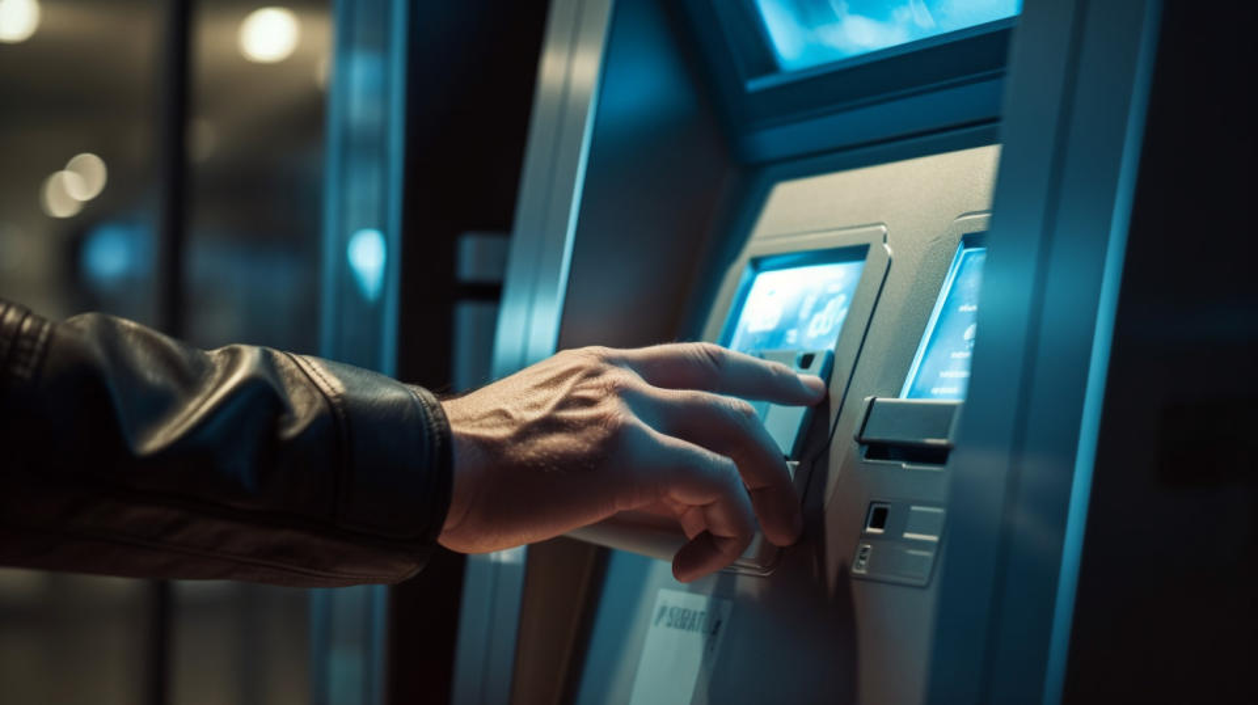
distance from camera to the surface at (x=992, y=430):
76.5 centimetres
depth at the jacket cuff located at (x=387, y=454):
88.2 centimetres
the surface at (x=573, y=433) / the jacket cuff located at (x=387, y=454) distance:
10.2 centimetres
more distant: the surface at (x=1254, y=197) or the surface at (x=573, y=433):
the surface at (x=573, y=433)
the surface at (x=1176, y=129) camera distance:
75.1 centimetres
